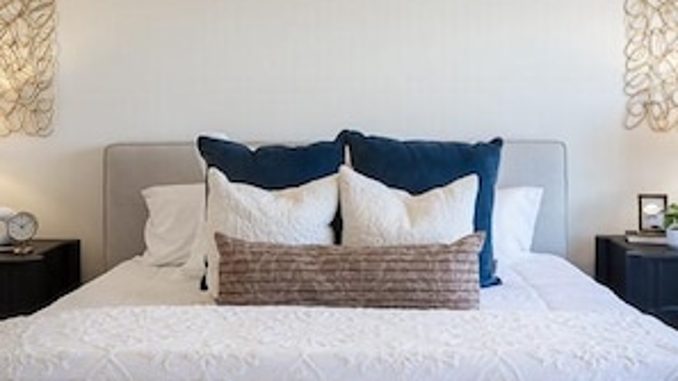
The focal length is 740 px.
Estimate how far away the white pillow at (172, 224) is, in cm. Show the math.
Endpoints: (172, 184), (172, 266)
True span: about 35.2 cm
Span in the image = 266 - 184 = 82 px
Distance from the camera = focal length * true span / span in the image = 740 * 35.2 / 82 = 317.7 cm
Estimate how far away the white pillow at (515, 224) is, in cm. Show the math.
Endpoints: (520, 186), (513, 258)
True span: about 31.9 cm
Span in the image = sqrt((520 - 513)^2 + (258 - 186)^2) = 72 px
Distance from the camera = focal length * true span / span in the image = 740 * 31.9 / 72 = 327.9 cm
